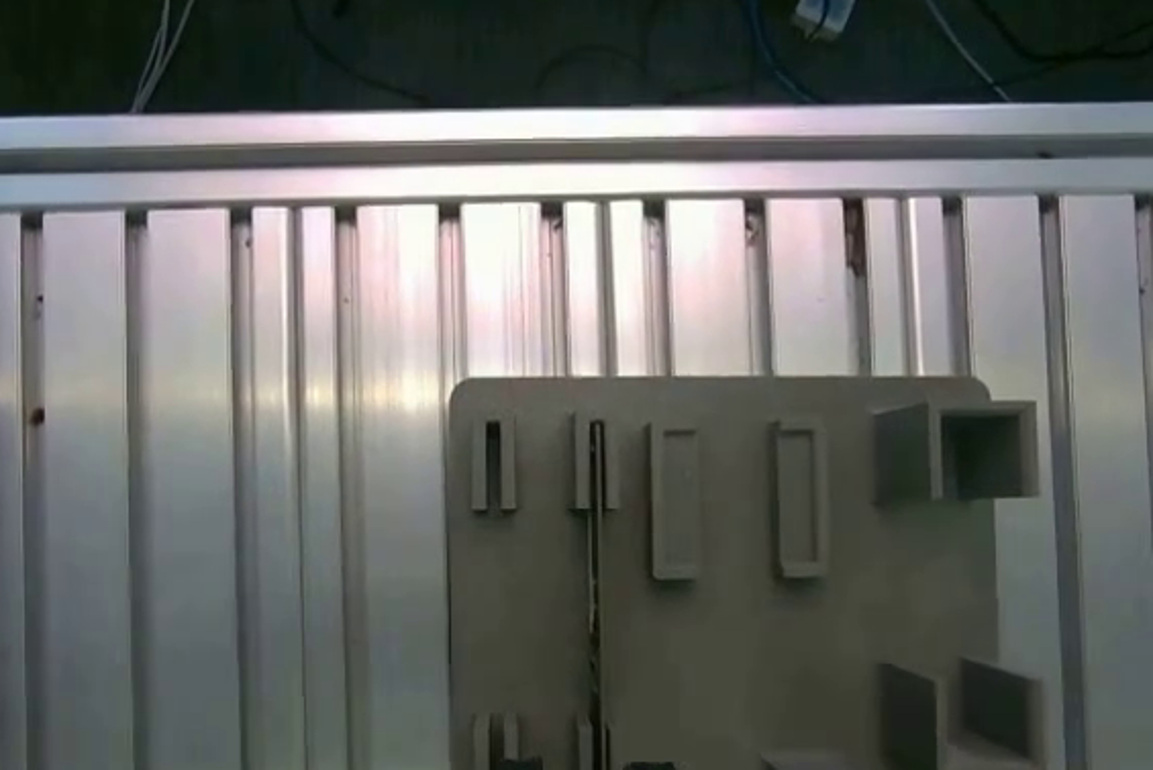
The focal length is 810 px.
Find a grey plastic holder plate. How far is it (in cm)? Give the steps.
Location: (752, 630)
Opposite edges: (451, 668), (993, 656)
Size in the image = sqrt((993 - 451)^2 + (668 - 656)^2) = 542 px
Physical size: about 20.5 cm
Depth = focal length * physical size / size in the image = 810 * 20.5 / 542 = 30.6 cm
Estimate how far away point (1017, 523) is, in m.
0.313
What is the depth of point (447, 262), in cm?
31.5
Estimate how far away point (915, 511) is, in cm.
30.5
